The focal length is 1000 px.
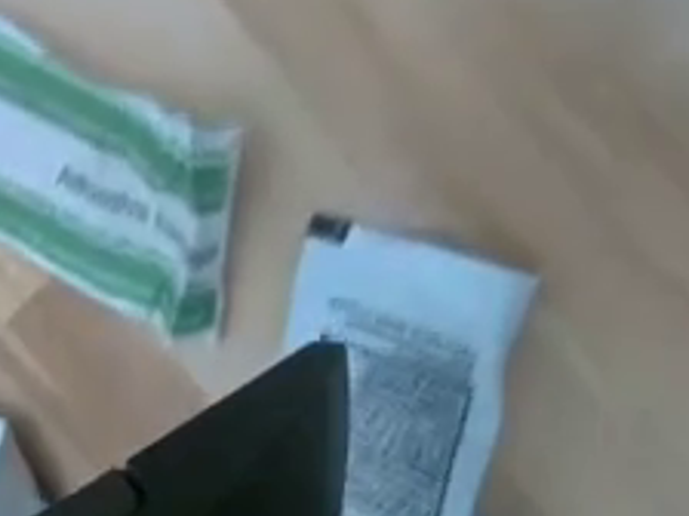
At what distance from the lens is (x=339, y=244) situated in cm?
12.4

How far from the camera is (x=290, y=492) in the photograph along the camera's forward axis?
0.085m

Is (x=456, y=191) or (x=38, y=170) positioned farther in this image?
(x=38, y=170)

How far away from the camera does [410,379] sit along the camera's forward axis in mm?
120

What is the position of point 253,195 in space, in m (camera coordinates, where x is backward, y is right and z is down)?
(-0.129, -0.011, -0.008)

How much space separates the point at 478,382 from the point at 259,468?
45 millimetres

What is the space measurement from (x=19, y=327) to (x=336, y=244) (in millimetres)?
60

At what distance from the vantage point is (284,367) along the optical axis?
0.100m

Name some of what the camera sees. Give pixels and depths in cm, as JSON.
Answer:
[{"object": "white sachet", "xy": [407, 400], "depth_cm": 12.0}]

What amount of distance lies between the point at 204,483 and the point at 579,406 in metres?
0.060

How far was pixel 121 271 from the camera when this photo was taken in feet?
0.460

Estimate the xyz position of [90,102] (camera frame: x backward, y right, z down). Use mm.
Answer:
(-133, -32, -20)

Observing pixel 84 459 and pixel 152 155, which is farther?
pixel 84 459

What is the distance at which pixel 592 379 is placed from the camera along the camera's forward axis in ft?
0.387

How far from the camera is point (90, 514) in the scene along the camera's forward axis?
0.070 meters

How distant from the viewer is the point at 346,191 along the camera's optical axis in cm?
12.3

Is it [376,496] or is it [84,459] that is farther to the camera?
[84,459]

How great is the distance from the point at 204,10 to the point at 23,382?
71 mm
